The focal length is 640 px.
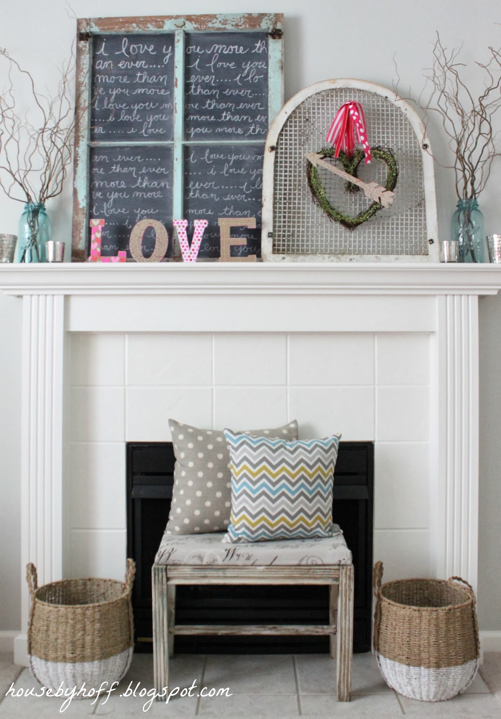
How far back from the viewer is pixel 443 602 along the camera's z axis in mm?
2137

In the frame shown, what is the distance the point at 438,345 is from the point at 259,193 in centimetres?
81

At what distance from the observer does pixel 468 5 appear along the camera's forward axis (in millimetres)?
2258

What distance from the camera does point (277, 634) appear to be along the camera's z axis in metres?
2.00

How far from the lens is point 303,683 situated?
2033mm

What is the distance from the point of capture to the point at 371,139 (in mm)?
2229

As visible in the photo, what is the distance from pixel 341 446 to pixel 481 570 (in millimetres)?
679

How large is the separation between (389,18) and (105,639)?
2261mm

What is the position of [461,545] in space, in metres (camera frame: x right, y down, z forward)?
(0.72, 0.63, 2.18)

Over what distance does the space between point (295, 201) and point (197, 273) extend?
1.44ft

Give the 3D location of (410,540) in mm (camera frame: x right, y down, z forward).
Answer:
(559, 633, 2244)

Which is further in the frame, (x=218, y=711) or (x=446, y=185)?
(x=446, y=185)

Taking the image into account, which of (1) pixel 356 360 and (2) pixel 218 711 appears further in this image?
(1) pixel 356 360

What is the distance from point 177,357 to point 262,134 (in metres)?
0.84

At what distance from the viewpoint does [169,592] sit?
2.17 metres

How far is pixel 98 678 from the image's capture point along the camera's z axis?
6.32ft

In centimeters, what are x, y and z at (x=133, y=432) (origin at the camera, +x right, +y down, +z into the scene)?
(-41, 25, 224)

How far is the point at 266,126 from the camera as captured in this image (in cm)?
225

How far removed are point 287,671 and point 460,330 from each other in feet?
4.15

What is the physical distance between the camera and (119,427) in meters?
2.25
